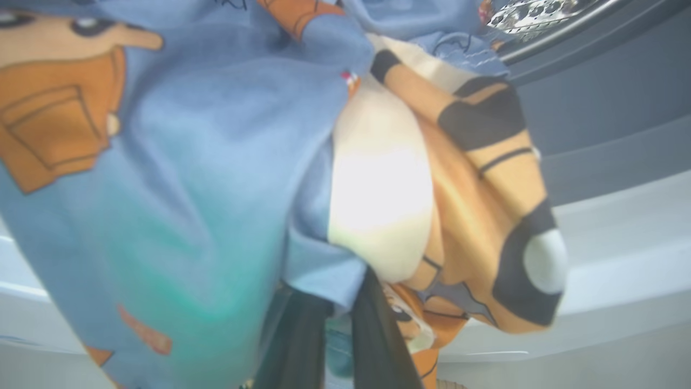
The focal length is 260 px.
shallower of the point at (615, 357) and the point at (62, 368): the point at (62, 368)
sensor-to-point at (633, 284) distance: 13.0 centimeters
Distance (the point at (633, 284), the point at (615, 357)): 43.9 centimeters
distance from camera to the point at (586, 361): 39.0 centimeters
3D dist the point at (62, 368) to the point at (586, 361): 72.1 centimeters
